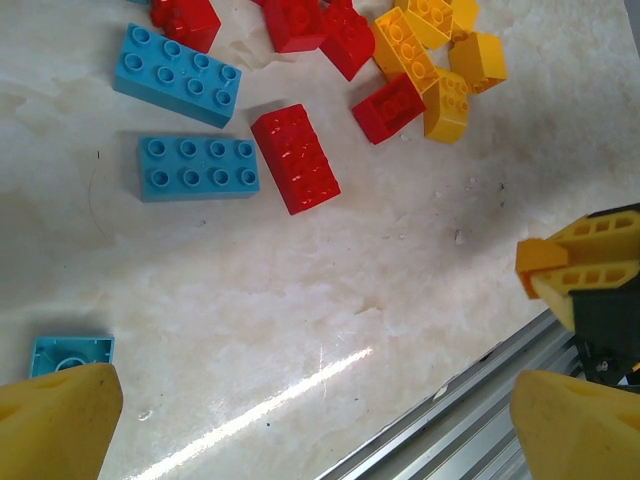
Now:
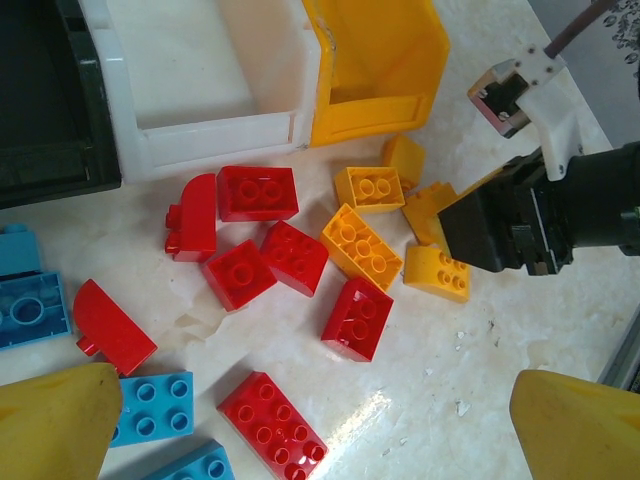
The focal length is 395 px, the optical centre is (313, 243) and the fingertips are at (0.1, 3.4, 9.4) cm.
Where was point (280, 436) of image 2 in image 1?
[303, 159]
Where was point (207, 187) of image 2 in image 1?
out of view
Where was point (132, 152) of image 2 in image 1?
out of view
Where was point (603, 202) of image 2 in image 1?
out of view
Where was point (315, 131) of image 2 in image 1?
out of view
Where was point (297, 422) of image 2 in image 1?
[320, 156]
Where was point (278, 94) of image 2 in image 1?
out of view
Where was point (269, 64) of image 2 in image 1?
out of view
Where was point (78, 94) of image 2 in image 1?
out of view
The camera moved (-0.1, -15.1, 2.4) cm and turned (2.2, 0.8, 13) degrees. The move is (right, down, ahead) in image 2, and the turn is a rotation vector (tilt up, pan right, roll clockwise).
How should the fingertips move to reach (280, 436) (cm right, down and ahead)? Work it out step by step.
In image 1: (303, 159)
Lens distortion: small
Without the rotation = (303, 159) rotated by (-2.2, -0.8, -13) degrees = (281, 180)
Parallax in y = 180 - 436 = -256 px
Pixels from centre = 180 - 243 = -63 px
Depth = (focal length * move down - pixels from centre * move ahead) / parallax = (395 * (-15.1) - (-63) * 2.4) / (-256) = (-5964.5 - (-151.2)) / (-256) = -5813.3 / (-256) = 22.7 cm
Right of the camera = (x - centre x) * depth / focal length = (280 - 313) * 22.7 / 395 = -1.9 cm
Down from the camera = (y - centre y) * depth / focal length = (436 - 243) * 22.7 / 395 = 11.1 cm
From the fingertips = (right, down, depth) - fingertips = (-1.9, 11.1, 22.7) - (0.1, 3.4, 9.4) = (-2.0, 7.7, 13.3) cm
Between the fingers? no
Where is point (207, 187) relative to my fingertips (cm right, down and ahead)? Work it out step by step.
In image 1: out of view, so can't triangulate
Depth ~ 22.8 cm
Right of the camera = (x - centre x) * depth / focal length = (207 - 313) * 22.8 / 395 = -6.1 cm
Down from the camera = (y - centre y) * depth / focal length = (187 - 243) * 22.8 / 395 = -3.2 cm
From the fingertips = (right, down, depth) - fingertips = (-6.1, -3.2, 22.8) - (0.1, 3.4, 9.4) = (-6.2, -6.6, 13.4) cm
Between the fingers? no
